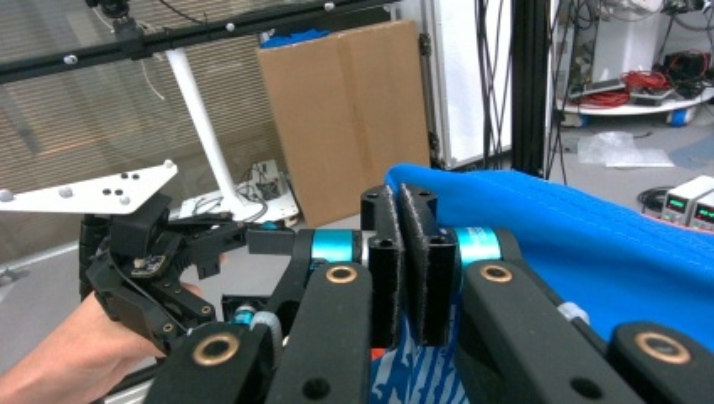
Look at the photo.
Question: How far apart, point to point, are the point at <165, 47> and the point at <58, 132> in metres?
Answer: ~1.72 meters

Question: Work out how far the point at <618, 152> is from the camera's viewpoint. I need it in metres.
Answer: ~2.08 meters

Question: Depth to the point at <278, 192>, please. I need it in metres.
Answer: ~2.02 meters

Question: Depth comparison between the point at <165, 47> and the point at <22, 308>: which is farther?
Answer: the point at <22, 308>

